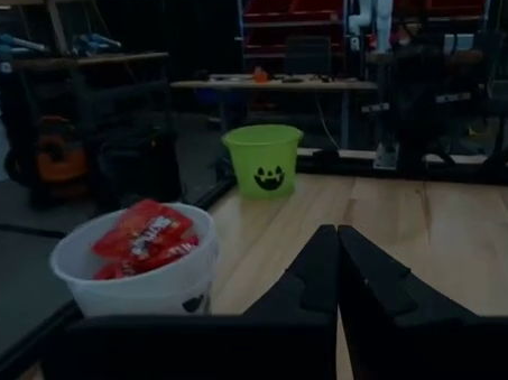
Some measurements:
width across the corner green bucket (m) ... 0.119
